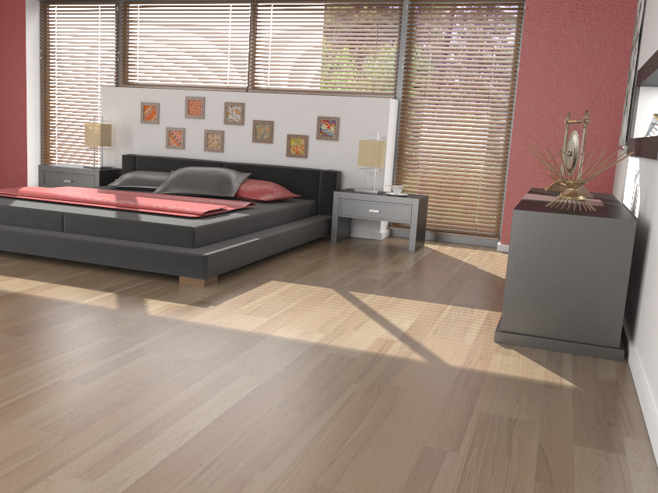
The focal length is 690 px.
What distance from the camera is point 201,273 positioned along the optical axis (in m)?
3.80

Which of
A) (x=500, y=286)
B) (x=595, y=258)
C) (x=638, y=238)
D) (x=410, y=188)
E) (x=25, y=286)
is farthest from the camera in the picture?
(x=410, y=188)

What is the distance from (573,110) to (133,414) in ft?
14.6

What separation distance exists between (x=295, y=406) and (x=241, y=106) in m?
4.40

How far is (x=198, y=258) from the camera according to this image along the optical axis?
379 cm

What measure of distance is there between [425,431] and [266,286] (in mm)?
1966

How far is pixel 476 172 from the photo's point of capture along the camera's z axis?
5921 millimetres

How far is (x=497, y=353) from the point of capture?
300 cm

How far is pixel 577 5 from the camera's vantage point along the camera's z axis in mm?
5342

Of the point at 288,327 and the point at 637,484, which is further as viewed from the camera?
the point at 288,327

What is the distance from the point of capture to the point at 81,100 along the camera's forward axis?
7180 millimetres

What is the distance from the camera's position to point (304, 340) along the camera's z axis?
2.99 metres

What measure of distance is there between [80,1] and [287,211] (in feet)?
11.7

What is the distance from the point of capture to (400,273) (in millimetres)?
4577

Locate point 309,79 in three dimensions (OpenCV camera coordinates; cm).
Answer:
(-18, -152, 628)

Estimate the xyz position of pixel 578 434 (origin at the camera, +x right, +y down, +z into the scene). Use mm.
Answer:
(791, 595, 2211)

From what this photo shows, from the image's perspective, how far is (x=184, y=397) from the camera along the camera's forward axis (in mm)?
2279

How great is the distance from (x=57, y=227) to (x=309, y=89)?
2.86m

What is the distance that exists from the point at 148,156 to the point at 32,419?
4683 mm

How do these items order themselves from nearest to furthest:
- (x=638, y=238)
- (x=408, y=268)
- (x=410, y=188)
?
1. (x=638, y=238)
2. (x=408, y=268)
3. (x=410, y=188)

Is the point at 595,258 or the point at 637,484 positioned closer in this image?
the point at 637,484

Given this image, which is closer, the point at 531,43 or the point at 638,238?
the point at 638,238

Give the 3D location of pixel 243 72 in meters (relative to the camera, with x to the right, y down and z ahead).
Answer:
(-0.81, -1.64, 6.48)
